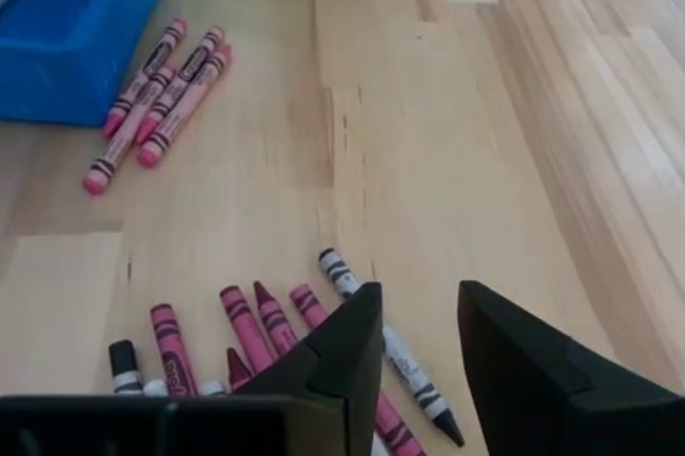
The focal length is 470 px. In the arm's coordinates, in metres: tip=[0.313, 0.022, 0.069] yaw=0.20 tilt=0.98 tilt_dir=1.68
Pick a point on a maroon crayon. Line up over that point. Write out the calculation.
Maroon crayon: at (236, 308)
Going straight down, the gripper lands at: (382, 392)
Offset right in the picture ≈ -0.059 m
Offset up in the picture ≈ 0.027 m
Picture right, in the arm's axes = (cos(yaw), sin(yaw)) = (cos(0.20), sin(0.20)) = (0.980, 0.199)
Picture up, in the arm's axes = (-sin(yaw), cos(yaw)) = (-0.199, 0.980)
Move = offset right × picture right + offset up × picture up = -0.059 × (0.980, 0.199) + 0.027 × (-0.199, 0.980) = (-0.063, 0.015) m
Target = tip + move = (0.313, 0.022) + (-0.063, 0.015) = (0.250, 0.037) m
Distance to move = √((-0.063)² + 0.015²) = 0.065 m
Lined up already (within 0.02 m)? 0.065 ≥ 0.02, so no
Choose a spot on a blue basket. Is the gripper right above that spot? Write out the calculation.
Blue basket: at (36, 70)
Going straight down, the gripper lands at: (382, 392)
Offset right in the picture ≈ -0.150 m
Offset up in the picture ≈ 0.111 m
Picture right, in the arm's axes = (cos(yaw), sin(yaw)) = (cos(0.20), sin(0.20)) = (0.980, 0.199)
Picture up, in the arm's axes = (-sin(yaw), cos(yaw)) = (-0.199, 0.980)
Move = offset right × picture right + offset up × picture up = -0.150 × (0.980, 0.199) + 0.111 × (-0.199, 0.980) = (-0.169, 0.079) m
Target = tip + move = (0.313, 0.022) + (-0.169, 0.079) = (0.144, 0.101) m
Distance to move = √((-0.169)² + 0.079²) = 0.187 m
Lined up (within 0.02 m)? 0.187 ≥ 0.02, so no
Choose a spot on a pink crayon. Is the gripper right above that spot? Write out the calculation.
Pink crayon: at (160, 139)
Going straight down, the gripper lands at: (382, 392)
Offset right in the picture ≈ -0.108 m
Offset up in the picture ≈ 0.110 m
Picture right, in the arm's axes = (cos(yaw), sin(yaw)) = (cos(0.20), sin(0.20)) = (0.980, 0.199)
Picture up, in the arm's axes = (-sin(yaw), cos(yaw)) = (-0.199, 0.980)
Move = offset right × picture right + offset up × picture up = -0.108 × (0.980, 0.199) + 0.110 × (-0.199, 0.980) = (-0.128, 0.086) m
Target = tip + move = (0.313, 0.022) + (-0.128, 0.086) = (0.185, 0.108) m
Distance to move = √((-0.128)² + 0.086²) = 0.154 m
Lined up (within 0.02 m)? 0.154 ≥ 0.02, so no
